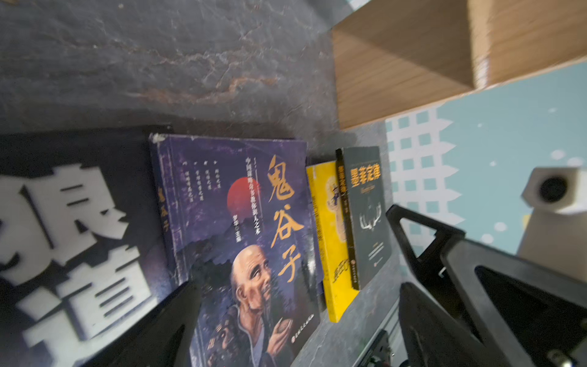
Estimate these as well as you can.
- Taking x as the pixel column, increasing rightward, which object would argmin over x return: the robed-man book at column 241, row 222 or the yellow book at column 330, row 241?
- The robed-man book.
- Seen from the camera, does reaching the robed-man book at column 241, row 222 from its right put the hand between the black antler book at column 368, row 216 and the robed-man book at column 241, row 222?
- Yes.
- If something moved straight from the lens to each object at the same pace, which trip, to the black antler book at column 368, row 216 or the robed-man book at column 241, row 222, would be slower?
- The black antler book.
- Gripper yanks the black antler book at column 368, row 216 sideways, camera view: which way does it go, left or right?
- Left.
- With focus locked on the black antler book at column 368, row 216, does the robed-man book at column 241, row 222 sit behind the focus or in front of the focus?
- In front of the focus.
